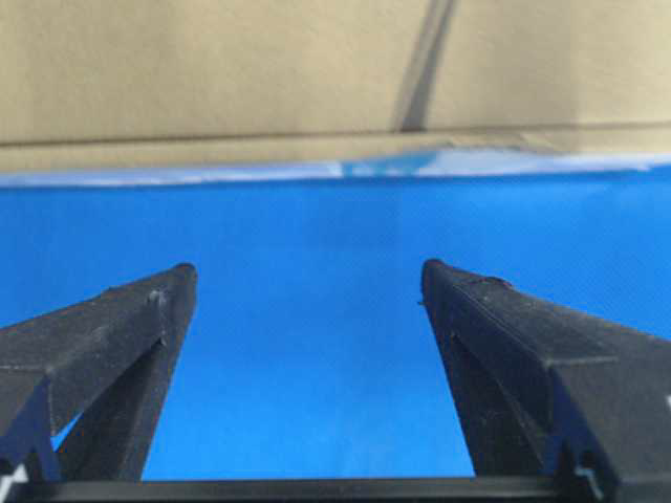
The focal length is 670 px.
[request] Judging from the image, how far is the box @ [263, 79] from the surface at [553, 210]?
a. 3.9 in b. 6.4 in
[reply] a
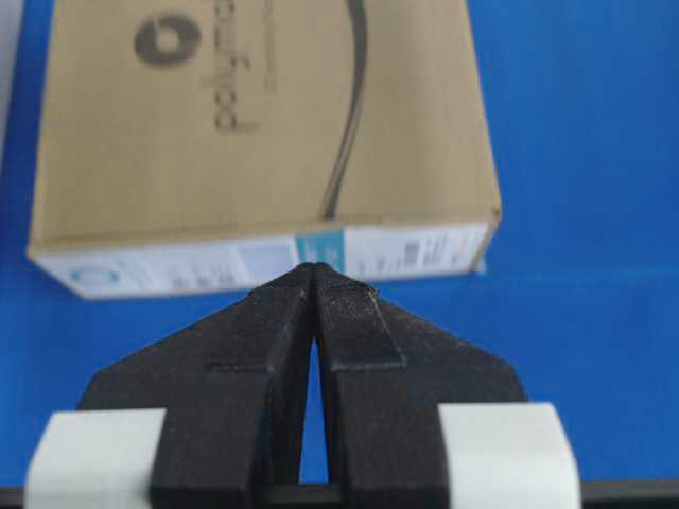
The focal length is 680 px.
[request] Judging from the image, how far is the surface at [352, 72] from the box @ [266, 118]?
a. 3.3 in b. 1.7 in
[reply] b
